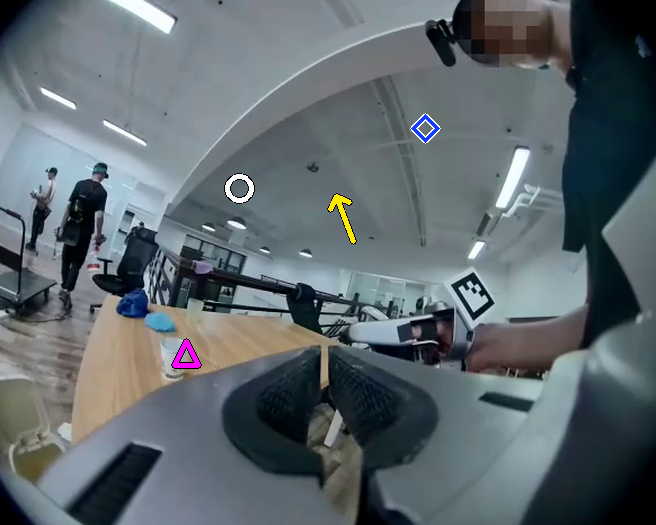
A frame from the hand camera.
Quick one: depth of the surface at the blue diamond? about 1.74 m
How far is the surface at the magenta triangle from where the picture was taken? about 0.30 m
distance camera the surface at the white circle about 4.39 m
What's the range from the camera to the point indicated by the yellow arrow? about 4.04 m
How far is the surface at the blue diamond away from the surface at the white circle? about 4.70 m
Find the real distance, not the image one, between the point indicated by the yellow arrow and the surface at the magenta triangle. about 4.21 m
